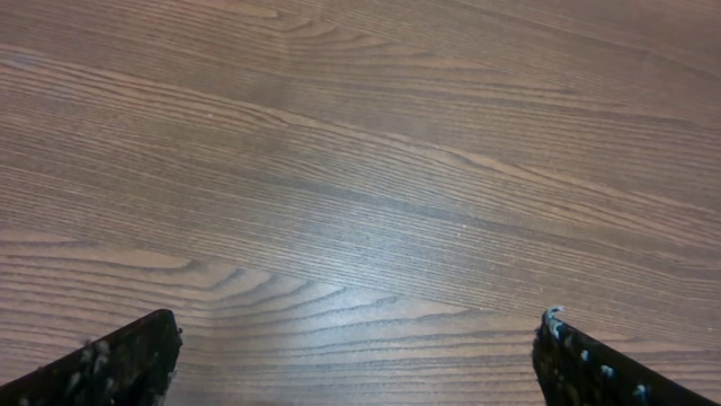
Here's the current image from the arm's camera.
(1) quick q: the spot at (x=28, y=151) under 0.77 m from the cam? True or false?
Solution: true
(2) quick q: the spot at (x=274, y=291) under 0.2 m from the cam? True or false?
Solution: false
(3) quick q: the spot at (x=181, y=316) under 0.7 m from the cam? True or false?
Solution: true
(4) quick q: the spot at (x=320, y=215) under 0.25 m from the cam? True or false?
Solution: false
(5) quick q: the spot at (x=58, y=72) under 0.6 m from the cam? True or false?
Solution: true
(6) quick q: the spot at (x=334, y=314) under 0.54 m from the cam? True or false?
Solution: true
